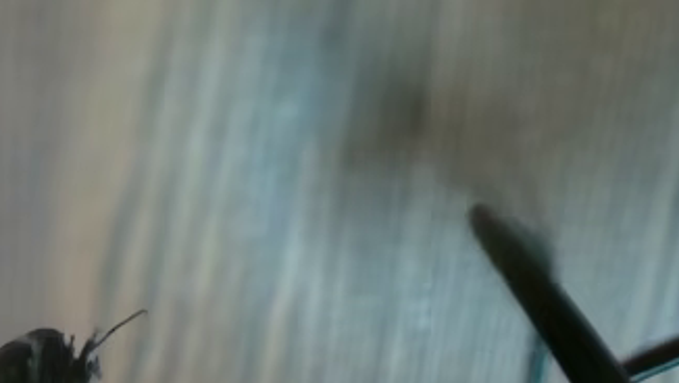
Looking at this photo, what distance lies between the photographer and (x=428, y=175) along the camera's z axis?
185 mm

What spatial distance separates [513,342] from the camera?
0.629 ft

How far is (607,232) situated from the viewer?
0.18m

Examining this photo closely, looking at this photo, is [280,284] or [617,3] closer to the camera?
[617,3]

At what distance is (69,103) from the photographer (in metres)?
0.20

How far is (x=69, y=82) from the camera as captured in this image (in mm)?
198

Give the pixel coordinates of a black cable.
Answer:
(577, 356)

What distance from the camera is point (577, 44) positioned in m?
0.17

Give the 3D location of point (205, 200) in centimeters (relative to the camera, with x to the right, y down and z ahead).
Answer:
(-3.7, 0.2, 19.9)

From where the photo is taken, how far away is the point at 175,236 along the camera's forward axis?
0.20m

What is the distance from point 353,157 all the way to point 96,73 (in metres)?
0.07

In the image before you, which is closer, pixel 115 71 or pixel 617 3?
pixel 617 3

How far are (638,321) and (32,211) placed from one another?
176 millimetres

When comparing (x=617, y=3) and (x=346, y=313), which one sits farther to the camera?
(x=346, y=313)

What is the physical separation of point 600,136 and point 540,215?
2.7cm

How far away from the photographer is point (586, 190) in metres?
0.18

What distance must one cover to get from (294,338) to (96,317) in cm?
6.0

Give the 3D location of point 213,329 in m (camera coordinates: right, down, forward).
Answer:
(-0.036, 0.040, 0.208)
